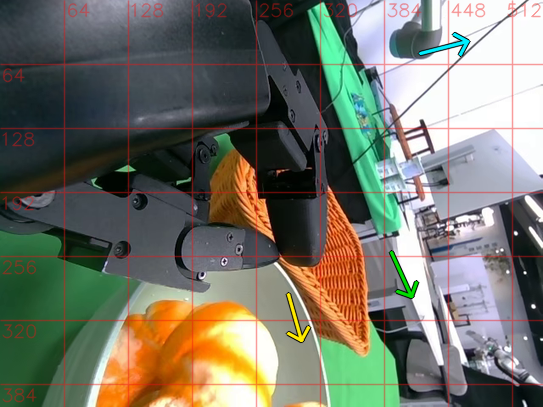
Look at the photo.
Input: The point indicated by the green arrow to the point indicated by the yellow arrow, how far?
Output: ~102.2 centimeters
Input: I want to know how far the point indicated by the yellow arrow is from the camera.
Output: ~24.7 centimeters
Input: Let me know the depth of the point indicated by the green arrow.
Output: ~114.1 centimeters
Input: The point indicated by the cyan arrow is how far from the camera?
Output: ~169.8 centimeters
